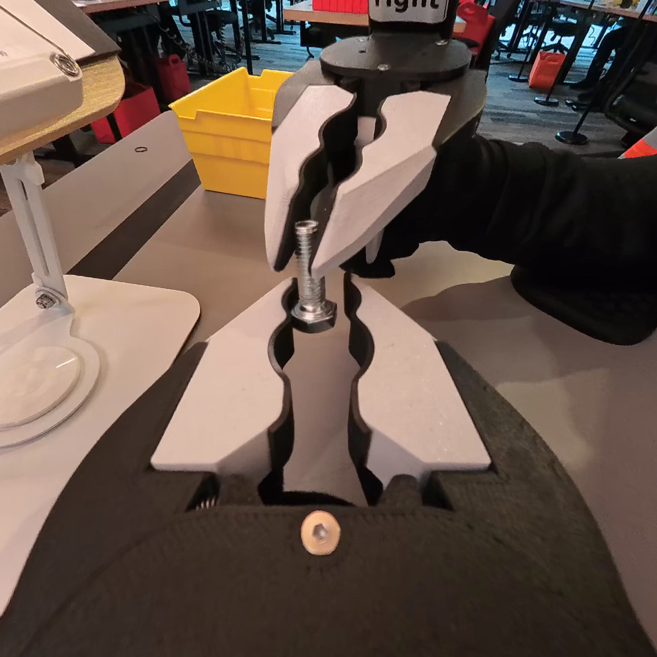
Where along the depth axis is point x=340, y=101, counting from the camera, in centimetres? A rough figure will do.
13 centimetres.
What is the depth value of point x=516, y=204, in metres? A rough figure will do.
Approximately 0.23 metres.
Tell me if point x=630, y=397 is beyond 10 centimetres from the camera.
yes
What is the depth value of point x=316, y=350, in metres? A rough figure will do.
Approximately 0.27 metres.
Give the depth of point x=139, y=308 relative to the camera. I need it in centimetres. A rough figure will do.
That's 28 centimetres.
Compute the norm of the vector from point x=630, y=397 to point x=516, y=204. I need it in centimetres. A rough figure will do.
~18 centimetres
